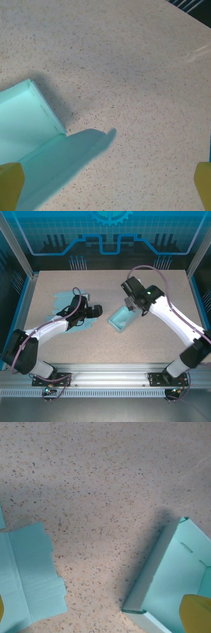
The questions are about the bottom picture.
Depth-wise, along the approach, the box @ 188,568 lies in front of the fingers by 162 mm.
